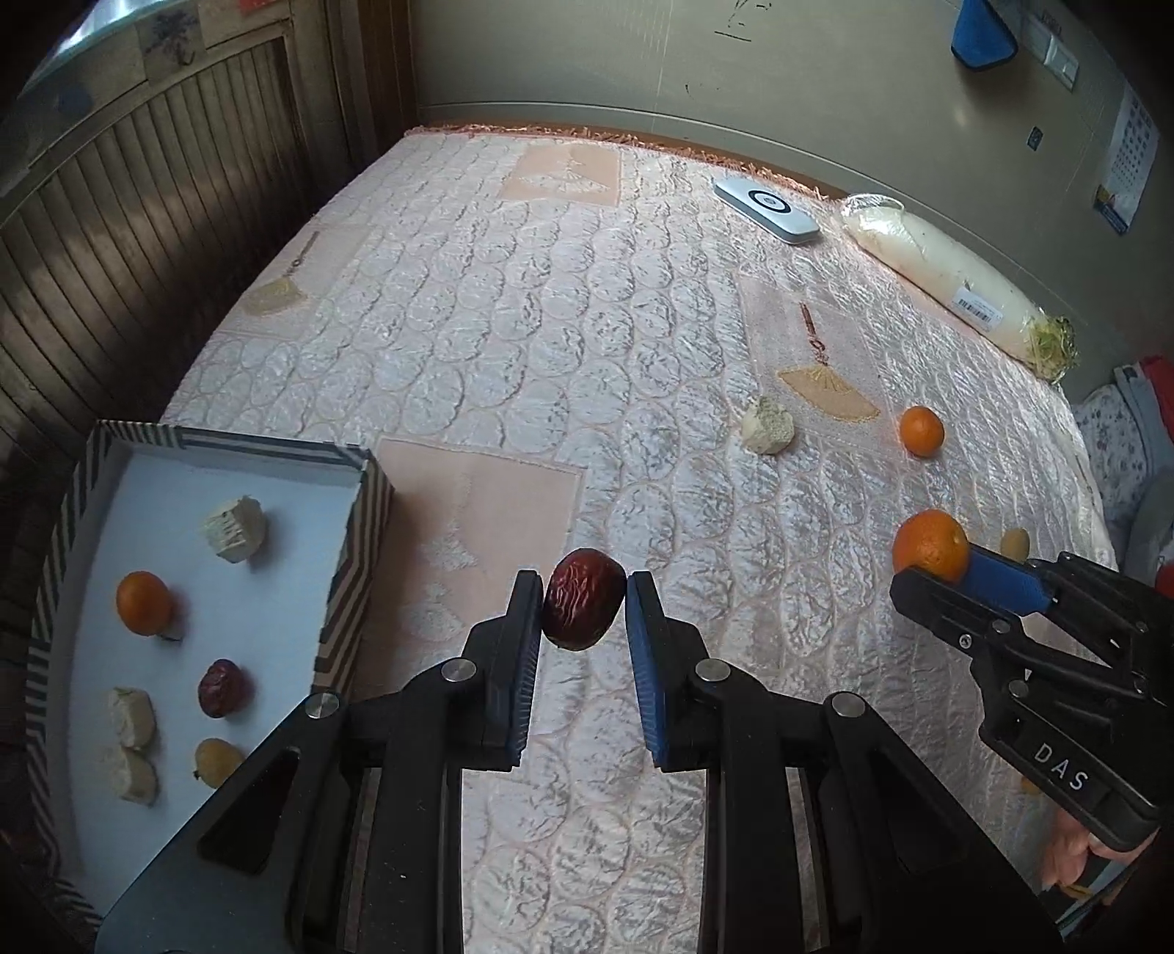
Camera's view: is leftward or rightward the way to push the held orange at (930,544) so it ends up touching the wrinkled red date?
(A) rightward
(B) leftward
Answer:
B
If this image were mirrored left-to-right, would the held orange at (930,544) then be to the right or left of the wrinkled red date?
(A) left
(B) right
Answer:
A
